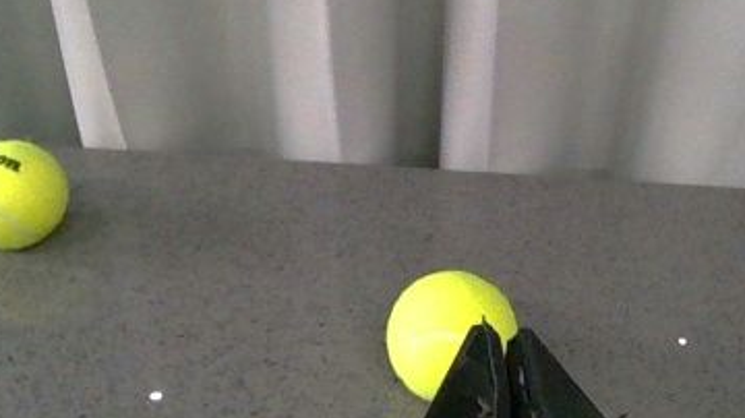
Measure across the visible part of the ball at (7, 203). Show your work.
Real span ≈ 6.8 cm
Opposite edges: (7, 141), (7, 249)
Apparent span = 249 - 141 = 108 px
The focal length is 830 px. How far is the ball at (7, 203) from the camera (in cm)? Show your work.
Distance = focal length × real span / apparent span = 830 × 6.8 / 108 = 52.3 cm
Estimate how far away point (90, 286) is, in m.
0.510
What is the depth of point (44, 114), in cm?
67.4
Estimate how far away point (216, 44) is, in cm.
62.4
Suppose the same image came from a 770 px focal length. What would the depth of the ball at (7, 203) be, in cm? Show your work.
Distance = focal length × real span / apparent span = 770 × 6.8 / 108 = 48.5 cm
